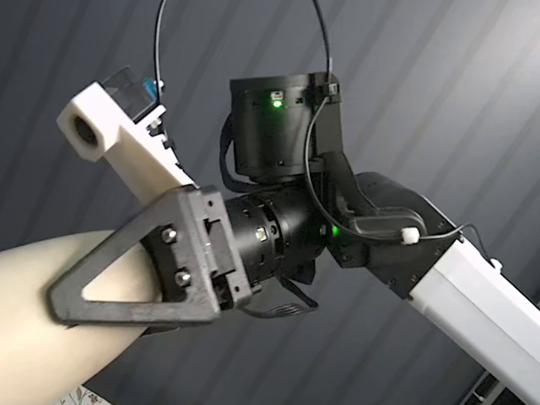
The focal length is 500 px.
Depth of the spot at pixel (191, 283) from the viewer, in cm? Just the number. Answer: 24.0
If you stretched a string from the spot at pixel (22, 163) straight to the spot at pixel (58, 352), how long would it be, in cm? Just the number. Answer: 55.3
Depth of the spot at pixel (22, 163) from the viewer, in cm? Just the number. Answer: 68.7
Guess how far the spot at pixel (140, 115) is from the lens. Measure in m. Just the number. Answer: 0.290
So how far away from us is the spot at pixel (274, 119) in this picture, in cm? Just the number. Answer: 31.7
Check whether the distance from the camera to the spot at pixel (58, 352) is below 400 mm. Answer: Yes
